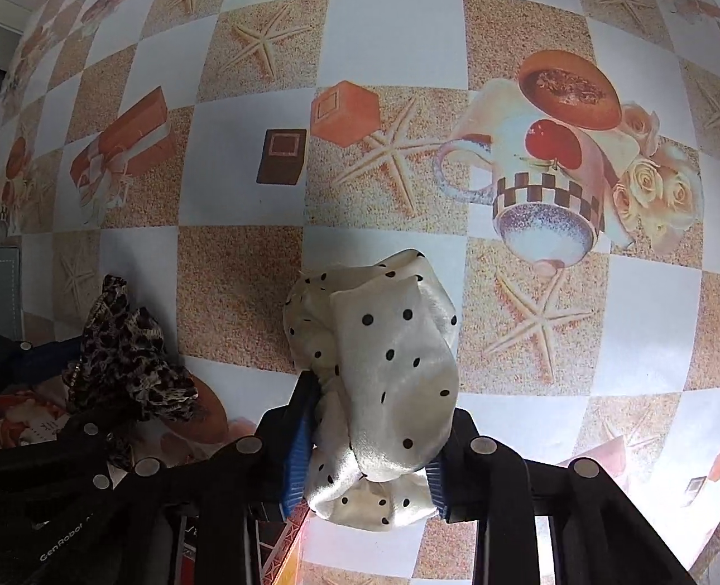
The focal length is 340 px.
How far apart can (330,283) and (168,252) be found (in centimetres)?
9.7

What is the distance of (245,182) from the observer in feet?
0.462

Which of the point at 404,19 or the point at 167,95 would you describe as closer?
the point at 404,19

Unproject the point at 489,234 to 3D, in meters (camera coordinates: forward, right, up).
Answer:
(0.127, 0.051, 0.023)

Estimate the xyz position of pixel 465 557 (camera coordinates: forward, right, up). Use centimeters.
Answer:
(14.3, 5.8, -14.8)

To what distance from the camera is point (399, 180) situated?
5.12 inches

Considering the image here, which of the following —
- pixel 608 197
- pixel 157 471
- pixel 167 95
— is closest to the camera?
pixel 157 471

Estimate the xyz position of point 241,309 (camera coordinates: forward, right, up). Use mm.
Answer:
(147, -53, -8)

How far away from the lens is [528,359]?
129mm

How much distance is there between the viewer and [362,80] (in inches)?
5.03

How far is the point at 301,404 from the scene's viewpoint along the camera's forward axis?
0.308ft

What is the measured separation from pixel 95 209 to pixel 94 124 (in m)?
0.061

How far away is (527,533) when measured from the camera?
0.046m

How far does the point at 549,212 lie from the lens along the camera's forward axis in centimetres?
12.1

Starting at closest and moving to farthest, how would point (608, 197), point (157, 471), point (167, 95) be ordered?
point (157, 471), point (608, 197), point (167, 95)

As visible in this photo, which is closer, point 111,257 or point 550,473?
point 550,473

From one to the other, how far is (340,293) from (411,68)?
0.104 metres

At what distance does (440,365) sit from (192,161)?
143 mm

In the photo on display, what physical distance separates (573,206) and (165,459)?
0.253 metres

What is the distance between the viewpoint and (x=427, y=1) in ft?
0.387

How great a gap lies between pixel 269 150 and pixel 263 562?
6.86 inches

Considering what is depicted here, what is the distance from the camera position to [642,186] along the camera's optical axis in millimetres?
111

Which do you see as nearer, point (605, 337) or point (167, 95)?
point (605, 337)
